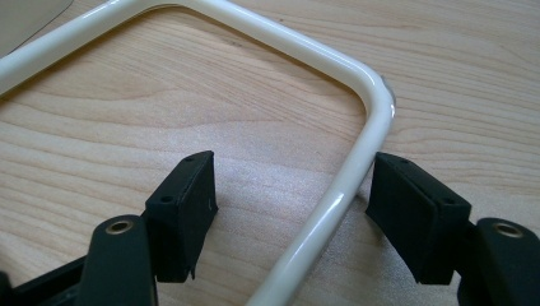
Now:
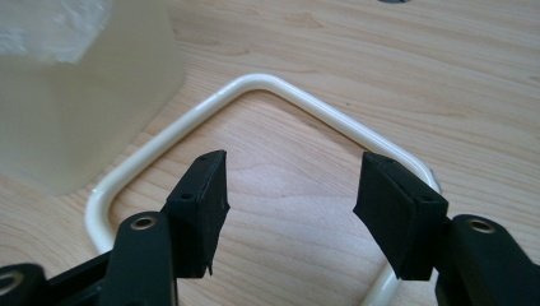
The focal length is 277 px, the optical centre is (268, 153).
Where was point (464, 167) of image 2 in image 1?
[420, 80]
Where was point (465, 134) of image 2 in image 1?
[421, 46]
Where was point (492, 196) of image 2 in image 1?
[454, 110]
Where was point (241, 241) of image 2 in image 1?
[126, 184]
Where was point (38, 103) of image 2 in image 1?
out of view
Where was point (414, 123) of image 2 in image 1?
[361, 36]
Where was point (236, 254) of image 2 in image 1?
[117, 201]
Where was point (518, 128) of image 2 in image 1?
[480, 37]
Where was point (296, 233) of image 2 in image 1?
hidden
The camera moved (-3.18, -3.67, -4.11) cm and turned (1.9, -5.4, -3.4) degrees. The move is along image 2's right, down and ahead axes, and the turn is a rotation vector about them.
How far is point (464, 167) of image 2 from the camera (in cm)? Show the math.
Same point in image 1: (420, 80)
Lens distortion: small
Corrected for the turn = (420, 80) rotated by (-1.9, 5.4, 3.4) degrees = (459, 96)
Parallax in y = 96 - 167 = -71 px
Pixels from centre = 96 - 153 = -57 px
Depth = (focal length * move down - pixels from centre * move ahead) / parallax = (277 * (-3.67) - (-57) * (-4.11)) / (-71) = (-1016.59 - 234.27) / (-71) = -1250.86 / (-71) = 17.6 cm
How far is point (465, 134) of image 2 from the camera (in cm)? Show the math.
Same point in image 1: (421, 46)
Lens distortion: small
Corrected for the turn = (421, 46) rotated by (-1.9, 5.4, 3.4) degrees = (461, 61)
Parallax in y = 61 - 134 = -73 px
Pixels from centre = 61 - 153 = -92 px
Depth = (focal length * move down - pixels from centre * move ahead) / parallax = (277 * (-3.67) - (-92) * (-4.11)) / (-73) = (-1016.59 - 378.12) / (-73) = -1394.71 / (-73) = 19.1 cm
